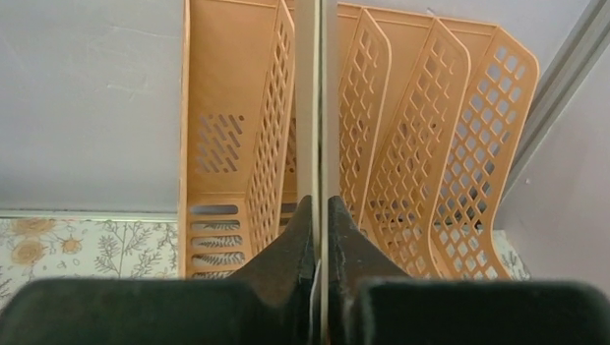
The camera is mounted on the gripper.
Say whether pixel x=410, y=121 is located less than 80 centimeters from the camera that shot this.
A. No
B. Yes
B
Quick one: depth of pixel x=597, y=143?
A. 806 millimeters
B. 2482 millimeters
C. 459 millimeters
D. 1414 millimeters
C
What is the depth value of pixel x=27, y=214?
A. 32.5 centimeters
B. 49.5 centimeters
B
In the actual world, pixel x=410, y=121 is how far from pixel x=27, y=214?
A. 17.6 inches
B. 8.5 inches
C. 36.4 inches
A
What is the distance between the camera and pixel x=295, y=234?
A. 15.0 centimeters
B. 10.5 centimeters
B
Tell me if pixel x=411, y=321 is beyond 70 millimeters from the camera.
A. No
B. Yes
A
